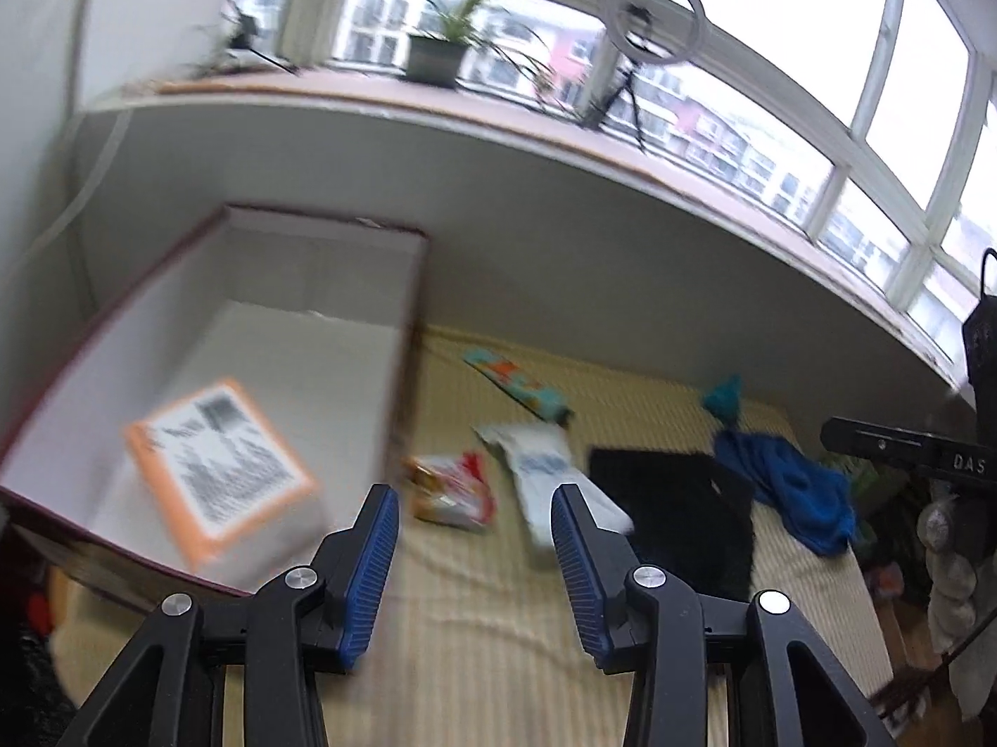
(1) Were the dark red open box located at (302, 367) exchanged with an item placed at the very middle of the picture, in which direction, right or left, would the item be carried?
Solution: left
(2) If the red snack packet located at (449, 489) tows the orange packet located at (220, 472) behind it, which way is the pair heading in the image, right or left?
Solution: right
